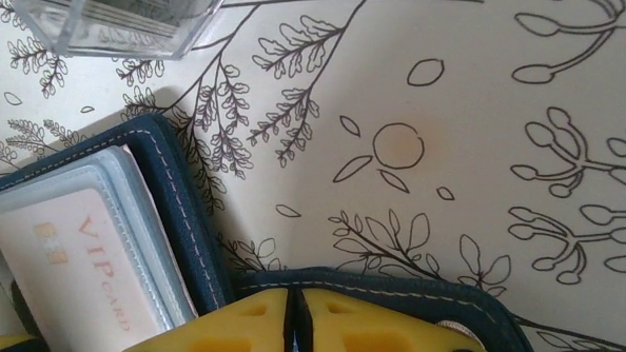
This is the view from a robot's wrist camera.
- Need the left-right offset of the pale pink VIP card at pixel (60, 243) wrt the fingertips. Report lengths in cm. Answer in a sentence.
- For the fingers to line up with the pale pink VIP card at pixel (60, 243), the hand should shift 5.9 cm to the left.
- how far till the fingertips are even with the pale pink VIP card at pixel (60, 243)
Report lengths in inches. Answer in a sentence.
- Ignoring sideways offset, the pale pink VIP card at pixel (60, 243) is ahead of the fingertips along the gripper's pointing direction by 0.5 in.
